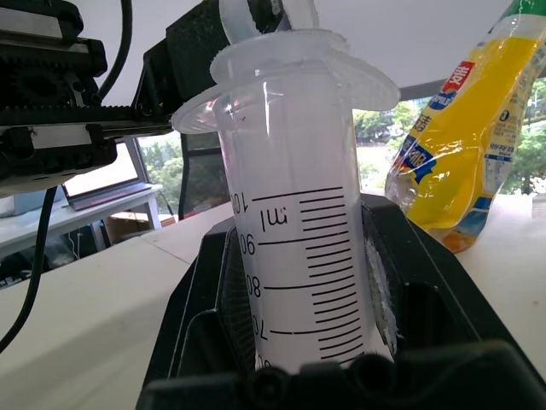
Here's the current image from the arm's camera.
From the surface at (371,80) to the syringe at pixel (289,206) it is 1.5 inches.
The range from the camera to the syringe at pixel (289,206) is 3.1 inches.
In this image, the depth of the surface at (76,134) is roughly 4.5 inches.
